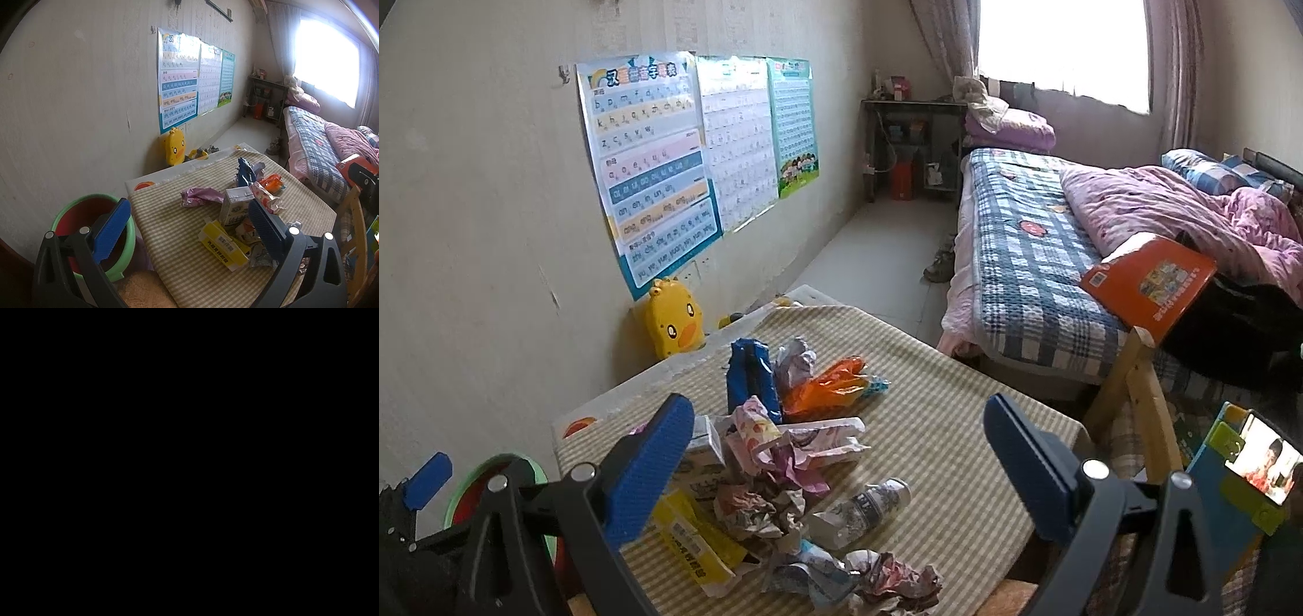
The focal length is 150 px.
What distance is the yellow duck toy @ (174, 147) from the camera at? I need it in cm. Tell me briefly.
The yellow duck toy @ (174, 147) sits 81.3cm from the camera.
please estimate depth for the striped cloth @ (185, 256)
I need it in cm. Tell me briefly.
The striped cloth @ (185, 256) lies at roughly 25.5cm from the camera.
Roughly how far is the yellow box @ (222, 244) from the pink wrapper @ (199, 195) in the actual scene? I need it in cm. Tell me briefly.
The vector from the yellow box @ (222, 244) to the pink wrapper @ (199, 195) has a length of 14.6cm.
